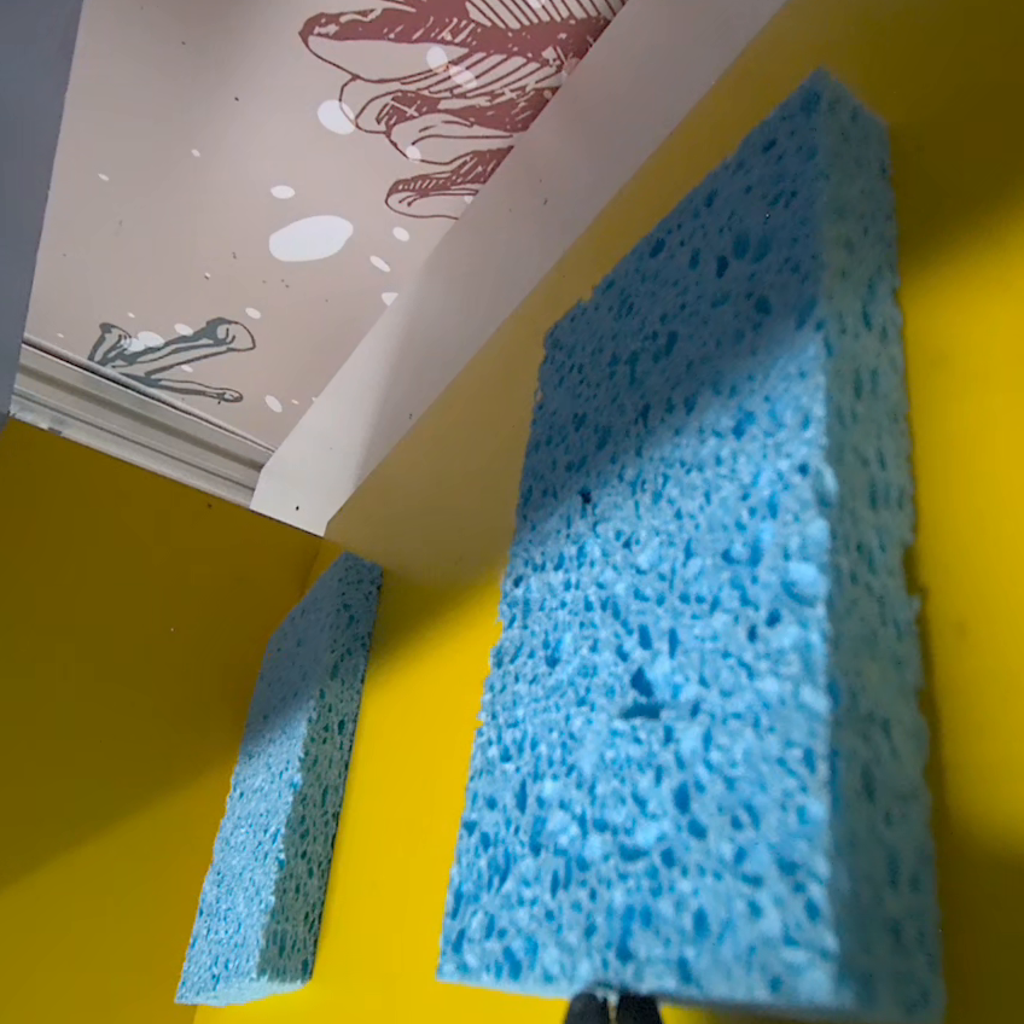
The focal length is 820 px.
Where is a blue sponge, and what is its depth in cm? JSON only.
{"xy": [692, 850], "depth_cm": 8.7}
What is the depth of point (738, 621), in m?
0.093
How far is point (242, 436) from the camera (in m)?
0.691
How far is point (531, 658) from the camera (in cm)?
12.8
